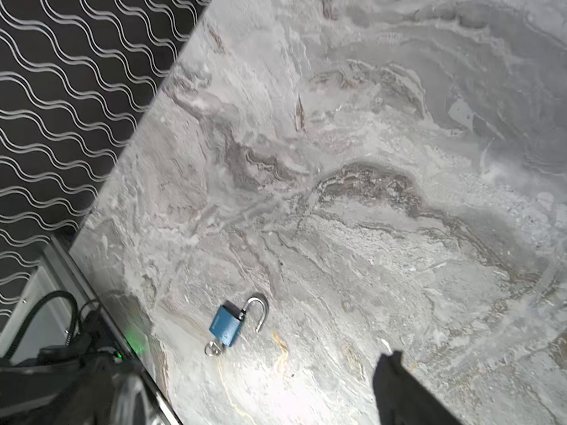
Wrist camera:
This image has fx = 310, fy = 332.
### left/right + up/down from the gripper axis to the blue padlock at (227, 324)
left: 1.6 cm, then down: 22.1 cm

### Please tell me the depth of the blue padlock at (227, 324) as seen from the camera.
39.2 cm

